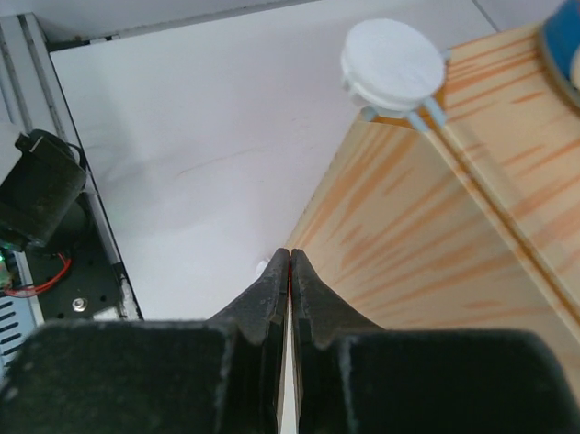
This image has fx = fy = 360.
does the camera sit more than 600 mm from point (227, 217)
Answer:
nope
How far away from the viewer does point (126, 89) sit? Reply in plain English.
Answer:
It's 463 mm away.
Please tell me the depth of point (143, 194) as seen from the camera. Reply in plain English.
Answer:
Somewhere near 416 mm.
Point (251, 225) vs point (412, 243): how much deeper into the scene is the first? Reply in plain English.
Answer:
276 mm.
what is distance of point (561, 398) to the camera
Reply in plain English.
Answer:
Its depth is about 31 mm.
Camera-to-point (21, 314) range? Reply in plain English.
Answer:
I'd say 348 mm.
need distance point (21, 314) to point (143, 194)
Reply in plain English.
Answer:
They're about 166 mm apart.
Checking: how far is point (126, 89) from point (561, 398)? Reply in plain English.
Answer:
Around 524 mm, point to point.
